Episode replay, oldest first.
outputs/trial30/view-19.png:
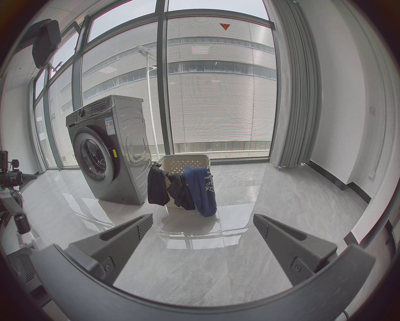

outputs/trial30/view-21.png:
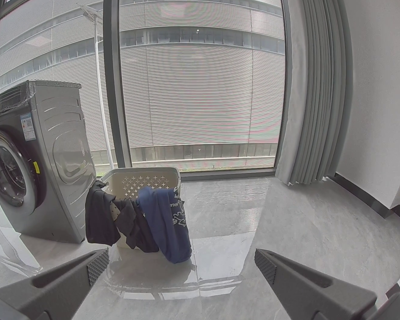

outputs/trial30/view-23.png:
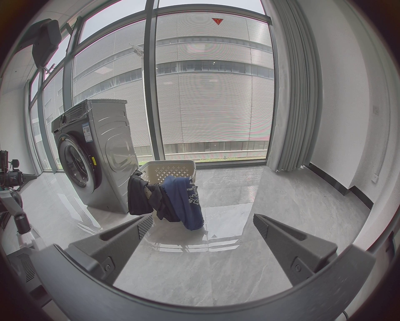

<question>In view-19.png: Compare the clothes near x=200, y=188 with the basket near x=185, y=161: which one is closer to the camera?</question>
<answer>The clothes</answer>
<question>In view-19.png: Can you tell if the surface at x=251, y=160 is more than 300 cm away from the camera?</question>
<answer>No</answer>
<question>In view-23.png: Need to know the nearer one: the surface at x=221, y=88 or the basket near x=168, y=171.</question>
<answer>The basket near x=168, y=171</answer>
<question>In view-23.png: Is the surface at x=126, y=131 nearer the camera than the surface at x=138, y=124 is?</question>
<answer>Yes</answer>
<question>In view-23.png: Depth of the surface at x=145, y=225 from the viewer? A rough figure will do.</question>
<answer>Roughly 9 cm</answer>
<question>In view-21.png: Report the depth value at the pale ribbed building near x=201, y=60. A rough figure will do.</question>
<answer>Roughly 115 cm</answer>
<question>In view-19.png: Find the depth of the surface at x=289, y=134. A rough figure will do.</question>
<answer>Roughly 106 cm</answer>
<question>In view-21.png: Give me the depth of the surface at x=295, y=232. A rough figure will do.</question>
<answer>Roughly 83 cm</answer>
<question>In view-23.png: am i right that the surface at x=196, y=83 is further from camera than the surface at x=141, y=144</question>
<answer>No</answer>
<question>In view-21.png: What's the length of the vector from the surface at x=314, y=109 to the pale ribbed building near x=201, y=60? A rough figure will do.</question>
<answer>Roughly 98 cm</answer>
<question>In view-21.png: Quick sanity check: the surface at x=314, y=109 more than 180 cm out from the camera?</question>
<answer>No</answer>
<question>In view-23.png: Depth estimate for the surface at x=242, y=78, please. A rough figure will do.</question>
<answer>Roughly 101 cm</answer>
